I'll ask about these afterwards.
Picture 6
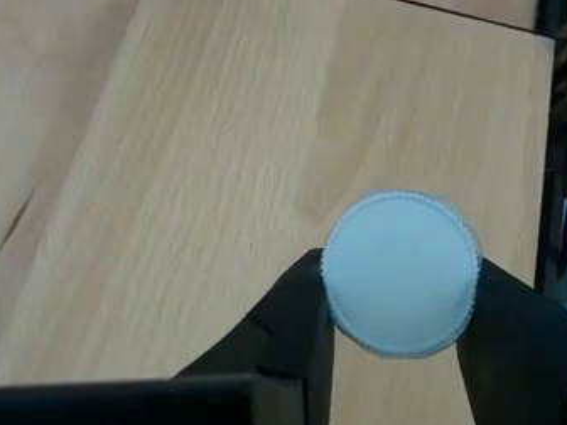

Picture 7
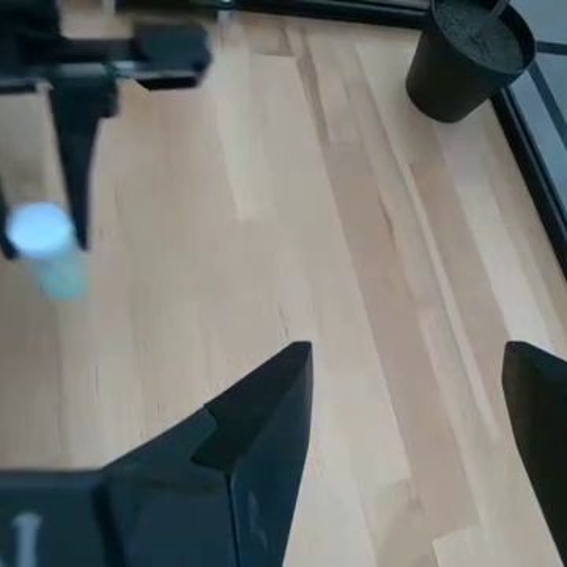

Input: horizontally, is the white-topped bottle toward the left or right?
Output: left
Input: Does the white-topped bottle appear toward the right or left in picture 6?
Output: right
